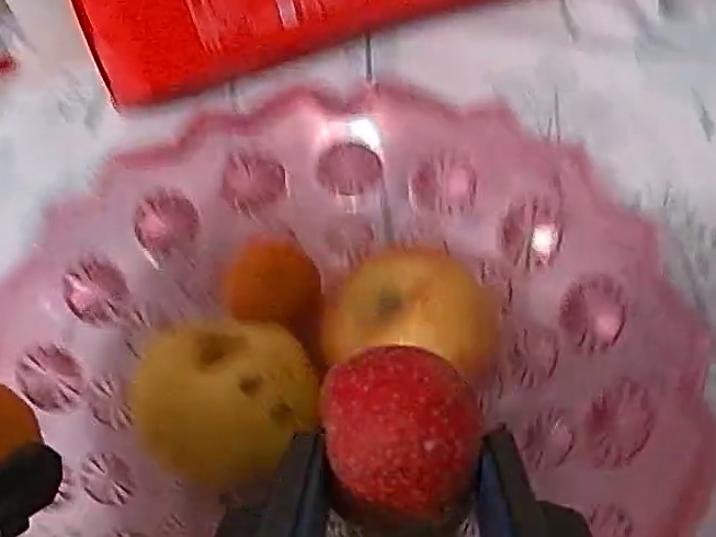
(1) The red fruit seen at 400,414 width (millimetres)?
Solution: My estimate is 26 mm.
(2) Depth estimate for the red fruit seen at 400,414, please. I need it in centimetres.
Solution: Looks like 10.9 cm.
